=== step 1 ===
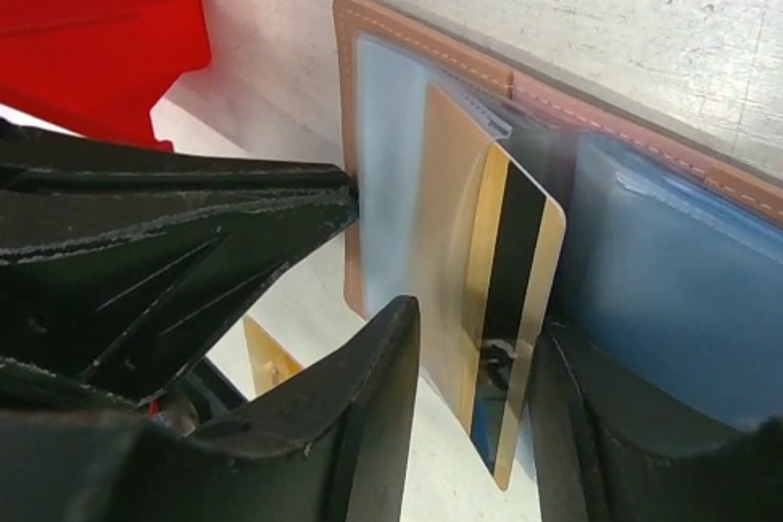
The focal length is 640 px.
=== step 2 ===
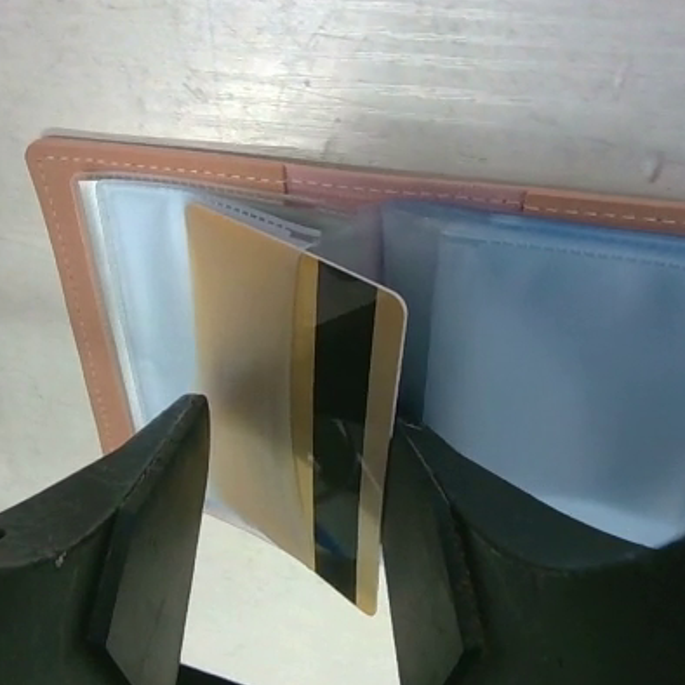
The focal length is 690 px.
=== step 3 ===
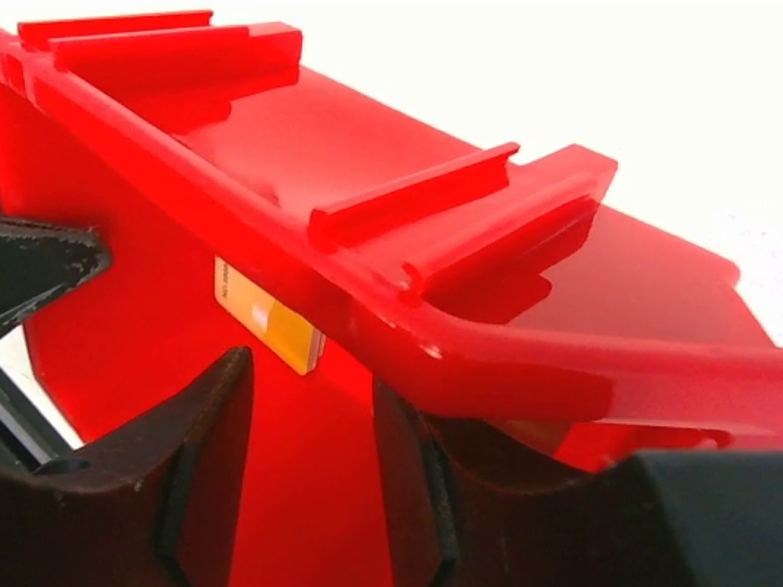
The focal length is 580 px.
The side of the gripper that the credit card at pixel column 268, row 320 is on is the left.
